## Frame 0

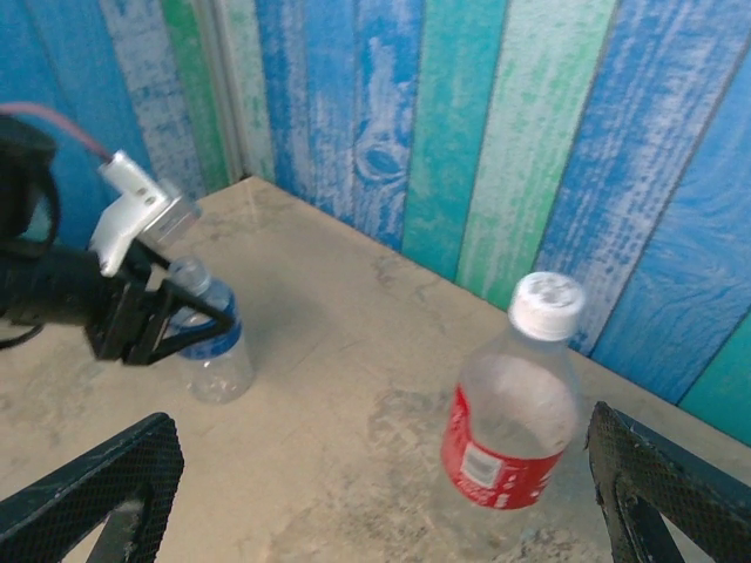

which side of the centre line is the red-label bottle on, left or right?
right
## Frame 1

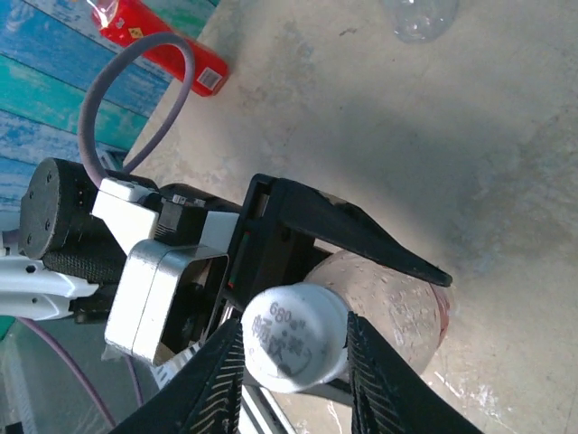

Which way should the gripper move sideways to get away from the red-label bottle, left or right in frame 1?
right
